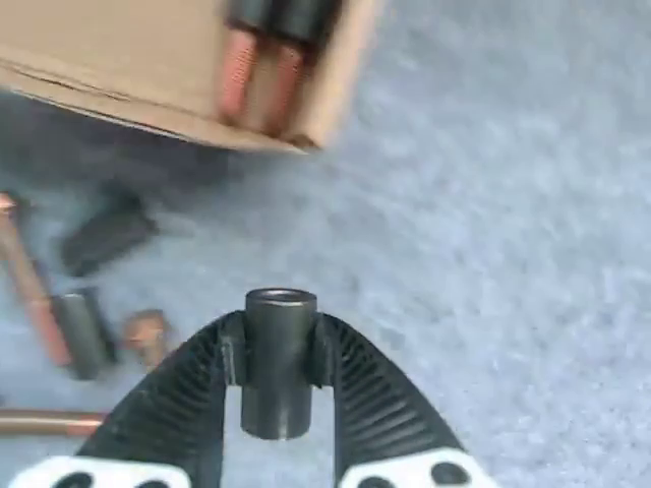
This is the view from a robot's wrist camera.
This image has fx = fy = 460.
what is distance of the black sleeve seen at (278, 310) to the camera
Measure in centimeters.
Approx. 11.3 cm.

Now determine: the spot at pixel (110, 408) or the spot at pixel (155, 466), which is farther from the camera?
The spot at pixel (110, 408).

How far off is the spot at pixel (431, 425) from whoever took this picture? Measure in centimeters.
Approx. 8.5 cm.

